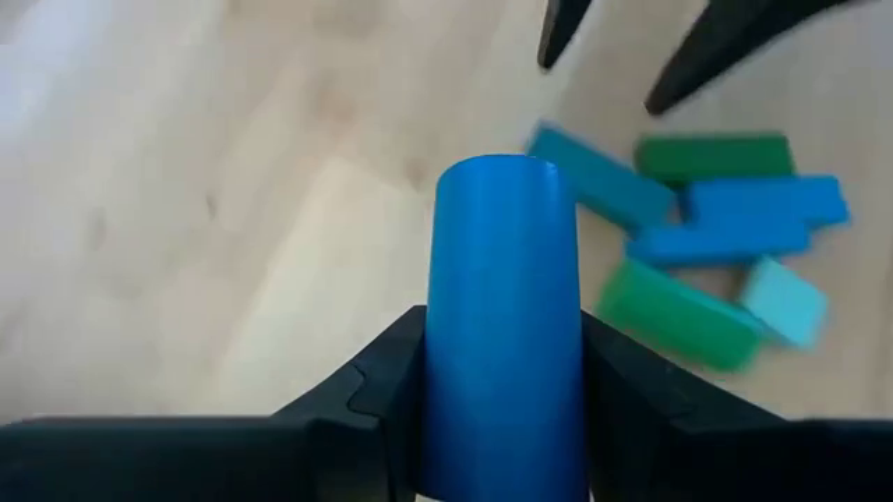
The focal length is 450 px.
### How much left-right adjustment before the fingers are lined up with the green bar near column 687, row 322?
Right 9 cm.

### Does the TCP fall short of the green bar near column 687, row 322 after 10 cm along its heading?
No.

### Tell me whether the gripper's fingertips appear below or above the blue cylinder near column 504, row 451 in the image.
Above.

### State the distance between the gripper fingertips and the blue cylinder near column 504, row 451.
Approx. 4 cm.

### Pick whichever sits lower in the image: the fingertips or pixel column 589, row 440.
Pixel column 589, row 440.

